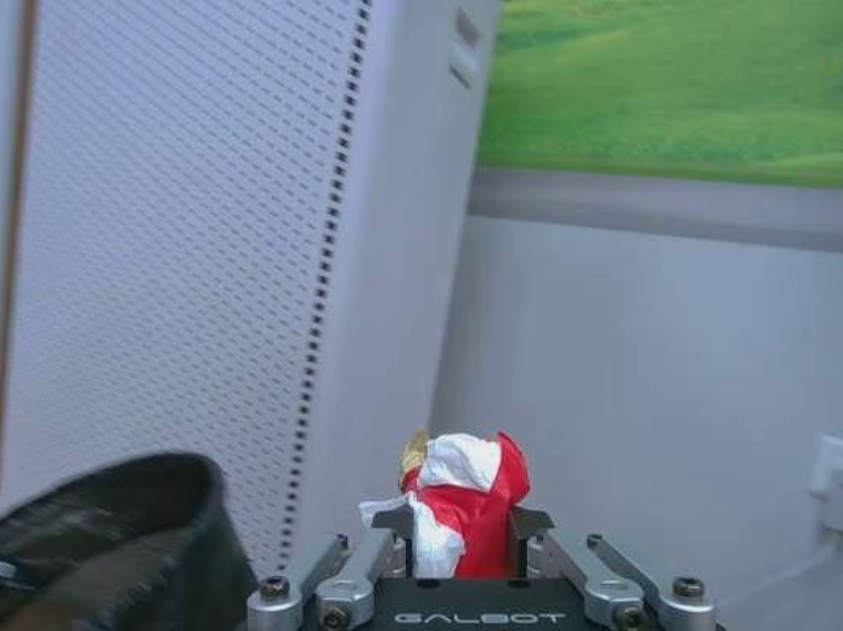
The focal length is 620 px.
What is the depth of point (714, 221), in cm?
91.6
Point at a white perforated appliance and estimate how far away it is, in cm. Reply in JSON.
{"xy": [248, 166], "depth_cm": 65.3}
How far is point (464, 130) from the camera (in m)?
0.79
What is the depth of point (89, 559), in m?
0.51
